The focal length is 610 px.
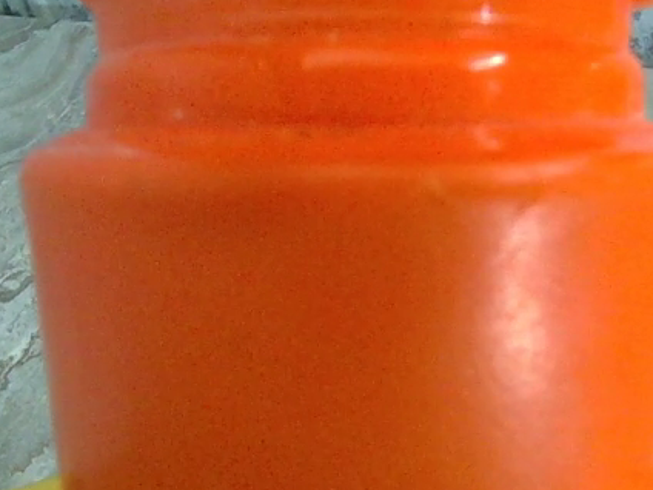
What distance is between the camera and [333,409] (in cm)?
4.4

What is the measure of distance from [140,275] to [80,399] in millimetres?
15

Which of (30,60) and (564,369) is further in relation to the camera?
(30,60)

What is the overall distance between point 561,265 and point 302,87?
0.074 feet

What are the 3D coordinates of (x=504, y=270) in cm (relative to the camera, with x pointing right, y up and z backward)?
(1.3, -0.2, -4.2)

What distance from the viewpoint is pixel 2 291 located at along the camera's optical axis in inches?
15.00

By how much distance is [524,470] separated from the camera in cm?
4.6

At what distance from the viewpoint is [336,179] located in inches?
1.59

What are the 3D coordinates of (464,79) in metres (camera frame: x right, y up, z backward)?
(0.010, 0.012, -0.043)

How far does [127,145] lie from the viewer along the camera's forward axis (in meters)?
0.047

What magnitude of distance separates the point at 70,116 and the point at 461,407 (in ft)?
1.722

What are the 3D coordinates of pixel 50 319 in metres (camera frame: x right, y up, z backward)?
(-0.023, -0.006, -0.052)

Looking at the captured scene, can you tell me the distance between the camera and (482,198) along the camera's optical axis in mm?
41

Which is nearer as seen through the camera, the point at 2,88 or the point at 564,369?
the point at 564,369

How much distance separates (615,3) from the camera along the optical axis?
0.156 feet

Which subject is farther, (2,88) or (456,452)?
(2,88)

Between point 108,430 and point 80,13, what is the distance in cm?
70.8

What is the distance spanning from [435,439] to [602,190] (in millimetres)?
22

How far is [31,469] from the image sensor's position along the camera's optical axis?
0.302 m

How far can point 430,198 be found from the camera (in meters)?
0.040
